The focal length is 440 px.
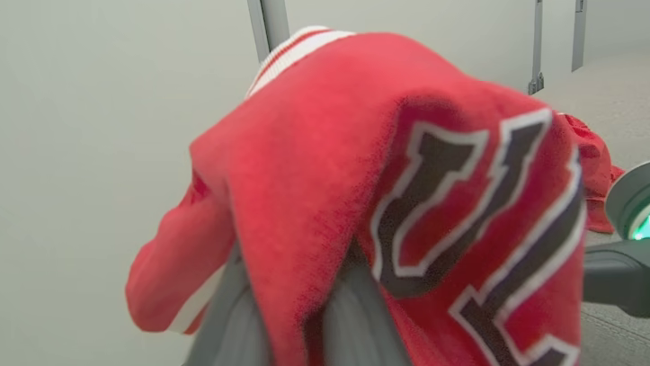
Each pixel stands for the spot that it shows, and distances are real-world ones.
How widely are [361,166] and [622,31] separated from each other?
157.2 centimetres

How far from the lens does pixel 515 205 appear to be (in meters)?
0.081

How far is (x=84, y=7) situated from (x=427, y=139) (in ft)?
1.965

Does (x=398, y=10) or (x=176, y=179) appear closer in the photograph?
(x=176, y=179)

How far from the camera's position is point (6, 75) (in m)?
0.491

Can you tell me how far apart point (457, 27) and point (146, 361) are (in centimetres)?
104.1

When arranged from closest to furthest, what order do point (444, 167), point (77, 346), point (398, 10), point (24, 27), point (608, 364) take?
point (444, 167) < point (608, 364) < point (24, 27) < point (77, 346) < point (398, 10)

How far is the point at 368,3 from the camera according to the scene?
893 mm

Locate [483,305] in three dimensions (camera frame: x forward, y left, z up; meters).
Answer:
(0.090, -0.032, -0.024)

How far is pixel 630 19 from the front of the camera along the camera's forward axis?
1265mm

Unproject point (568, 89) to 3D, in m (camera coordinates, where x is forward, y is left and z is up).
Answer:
(0.888, -0.490, 0.189)

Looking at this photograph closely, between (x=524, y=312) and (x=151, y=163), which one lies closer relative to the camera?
(x=524, y=312)

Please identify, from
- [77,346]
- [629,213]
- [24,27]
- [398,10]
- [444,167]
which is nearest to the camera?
[444,167]

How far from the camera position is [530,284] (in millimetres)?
83

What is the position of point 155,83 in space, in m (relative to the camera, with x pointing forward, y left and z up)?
(0.621, 0.246, 0.145)

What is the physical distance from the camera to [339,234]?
70mm

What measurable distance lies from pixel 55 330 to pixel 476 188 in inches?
27.08

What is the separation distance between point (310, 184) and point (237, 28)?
686 mm

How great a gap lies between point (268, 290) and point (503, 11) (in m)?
1.447

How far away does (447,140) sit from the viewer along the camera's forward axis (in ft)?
0.245

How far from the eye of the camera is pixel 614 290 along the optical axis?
15.5 centimetres

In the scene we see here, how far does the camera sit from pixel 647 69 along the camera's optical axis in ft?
3.021
